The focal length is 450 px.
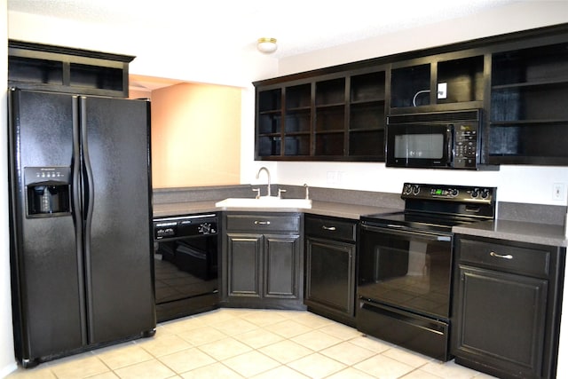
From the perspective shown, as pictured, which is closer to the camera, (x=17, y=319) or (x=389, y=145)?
(x=17, y=319)

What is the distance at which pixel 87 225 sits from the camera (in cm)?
298

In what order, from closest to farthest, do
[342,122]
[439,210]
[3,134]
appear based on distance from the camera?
[3,134] → [439,210] → [342,122]

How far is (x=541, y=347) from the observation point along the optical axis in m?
2.49

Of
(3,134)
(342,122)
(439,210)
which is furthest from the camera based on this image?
(342,122)

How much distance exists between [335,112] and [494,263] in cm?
223

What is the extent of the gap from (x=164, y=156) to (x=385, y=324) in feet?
14.5

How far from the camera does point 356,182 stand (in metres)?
4.20

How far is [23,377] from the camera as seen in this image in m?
2.71

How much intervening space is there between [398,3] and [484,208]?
155 cm

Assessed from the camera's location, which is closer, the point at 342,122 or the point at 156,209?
the point at 156,209

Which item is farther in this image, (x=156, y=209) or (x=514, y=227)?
(x=156, y=209)

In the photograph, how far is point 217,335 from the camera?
3412 mm

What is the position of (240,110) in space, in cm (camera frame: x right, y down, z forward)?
(-46, -85, 482)

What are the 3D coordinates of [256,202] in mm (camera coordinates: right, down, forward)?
(-247, 121, 4094)

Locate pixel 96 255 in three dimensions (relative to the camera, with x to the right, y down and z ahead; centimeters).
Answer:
(-127, 44, 303)

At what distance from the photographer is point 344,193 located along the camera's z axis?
4.26 m

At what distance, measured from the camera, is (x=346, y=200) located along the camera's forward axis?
13.9 feet

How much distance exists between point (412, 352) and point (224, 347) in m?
1.32

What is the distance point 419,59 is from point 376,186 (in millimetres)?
1181

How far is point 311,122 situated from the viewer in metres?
4.19

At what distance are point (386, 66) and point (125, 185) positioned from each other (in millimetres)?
2184

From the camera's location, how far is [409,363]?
2947 millimetres
